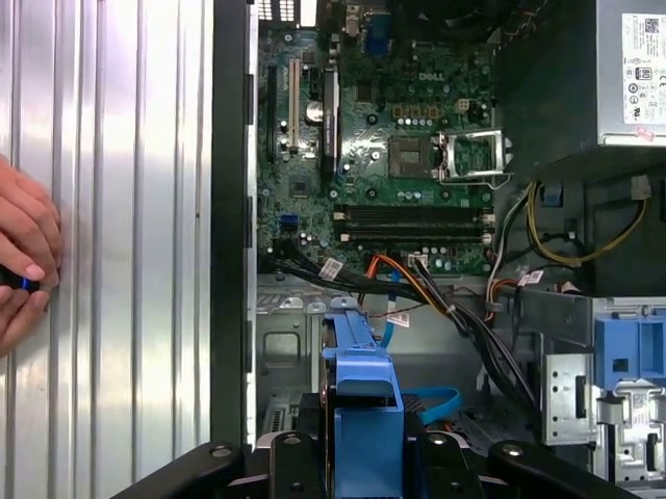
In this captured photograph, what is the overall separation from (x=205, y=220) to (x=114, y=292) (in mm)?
115

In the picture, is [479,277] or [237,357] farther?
[479,277]

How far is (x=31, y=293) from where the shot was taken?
0.38 metres

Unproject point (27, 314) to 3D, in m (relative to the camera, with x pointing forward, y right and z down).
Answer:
(0.375, -0.278, 0.055)

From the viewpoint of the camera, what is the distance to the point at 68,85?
0.41m

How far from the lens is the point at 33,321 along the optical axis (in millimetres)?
385

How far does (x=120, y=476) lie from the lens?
40.6 centimetres

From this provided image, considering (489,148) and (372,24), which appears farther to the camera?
(489,148)

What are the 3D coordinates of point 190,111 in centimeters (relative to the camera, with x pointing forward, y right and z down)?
(41.8, -14.2, -14.5)

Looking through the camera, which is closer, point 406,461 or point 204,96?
point 406,461

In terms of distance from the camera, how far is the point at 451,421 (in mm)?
412

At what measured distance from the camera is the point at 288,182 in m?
0.41

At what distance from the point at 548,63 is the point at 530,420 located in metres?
0.28

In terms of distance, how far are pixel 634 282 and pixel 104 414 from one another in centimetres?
51.8

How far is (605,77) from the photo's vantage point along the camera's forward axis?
0.928ft

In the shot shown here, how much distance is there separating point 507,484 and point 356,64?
0.40 meters

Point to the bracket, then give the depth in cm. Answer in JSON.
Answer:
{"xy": [364, 406], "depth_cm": 12.8}

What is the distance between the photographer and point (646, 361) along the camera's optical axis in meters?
0.27
